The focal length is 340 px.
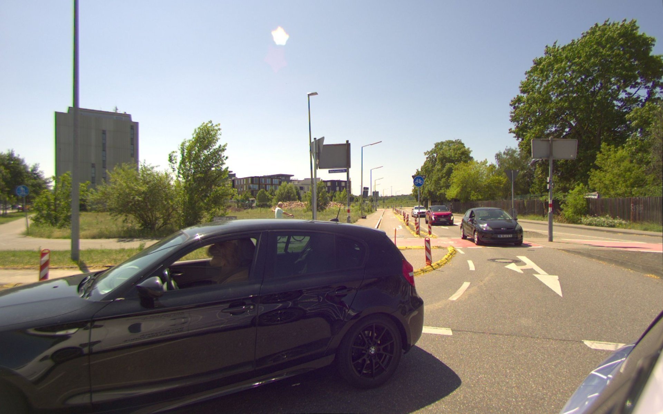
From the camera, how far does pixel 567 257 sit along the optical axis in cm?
974

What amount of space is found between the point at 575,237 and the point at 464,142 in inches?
2527

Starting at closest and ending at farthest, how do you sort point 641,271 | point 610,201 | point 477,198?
point 641,271 < point 610,201 < point 477,198

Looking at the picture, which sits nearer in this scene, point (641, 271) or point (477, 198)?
point (641, 271)

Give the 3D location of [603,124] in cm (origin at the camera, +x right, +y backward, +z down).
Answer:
(2902, -3605, -795)

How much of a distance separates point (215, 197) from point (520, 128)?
38.9 m

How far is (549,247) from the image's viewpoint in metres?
12.0

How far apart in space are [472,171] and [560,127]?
42.9 feet

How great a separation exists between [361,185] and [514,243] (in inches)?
1101

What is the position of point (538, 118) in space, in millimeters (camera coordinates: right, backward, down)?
(23753, -38498, -9179)

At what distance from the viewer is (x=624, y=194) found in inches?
1013

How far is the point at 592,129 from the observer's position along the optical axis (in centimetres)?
4380

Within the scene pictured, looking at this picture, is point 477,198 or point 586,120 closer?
point 586,120

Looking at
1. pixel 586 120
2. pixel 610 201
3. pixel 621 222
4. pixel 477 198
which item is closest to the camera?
pixel 621 222

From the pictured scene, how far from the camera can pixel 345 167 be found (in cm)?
1568

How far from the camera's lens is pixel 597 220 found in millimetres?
24935

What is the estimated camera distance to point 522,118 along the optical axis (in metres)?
43.1

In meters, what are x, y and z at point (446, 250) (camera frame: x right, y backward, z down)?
(4.09, -11.76, 1.58)

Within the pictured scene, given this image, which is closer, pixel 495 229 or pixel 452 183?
pixel 495 229

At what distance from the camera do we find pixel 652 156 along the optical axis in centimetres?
2475

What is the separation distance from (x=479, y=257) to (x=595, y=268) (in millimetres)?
2705

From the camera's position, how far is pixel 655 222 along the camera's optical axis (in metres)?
20.8

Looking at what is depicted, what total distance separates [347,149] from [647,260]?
10.6 meters
